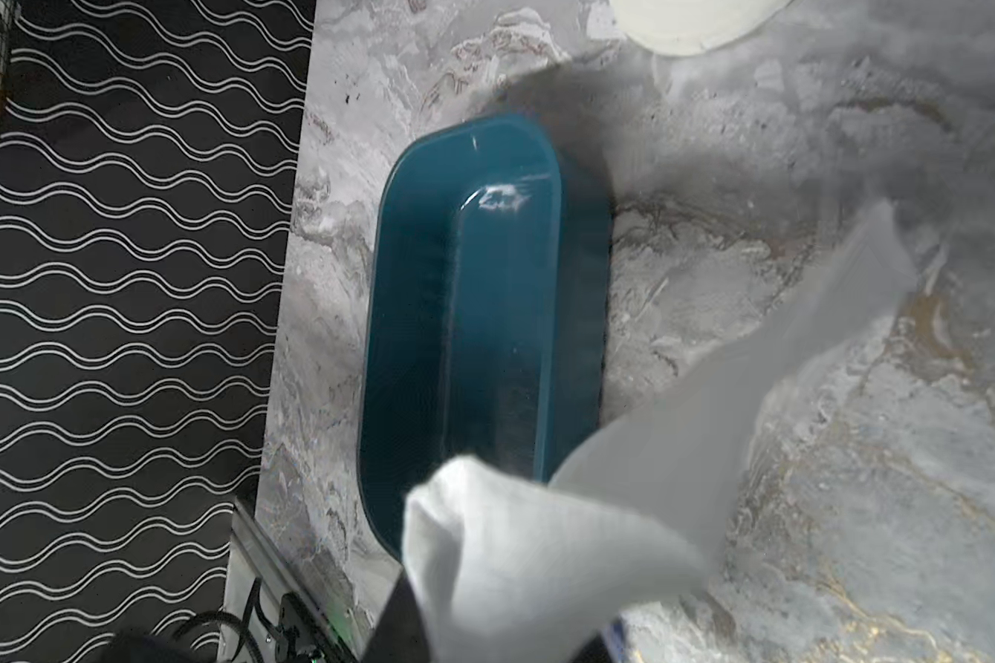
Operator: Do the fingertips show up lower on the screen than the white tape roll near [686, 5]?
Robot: Yes.
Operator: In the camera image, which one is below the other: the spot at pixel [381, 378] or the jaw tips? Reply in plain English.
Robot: In the camera image, the jaw tips are below the spot at pixel [381, 378].
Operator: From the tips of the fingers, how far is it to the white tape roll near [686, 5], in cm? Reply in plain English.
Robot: Around 26.2 cm, I'd say.
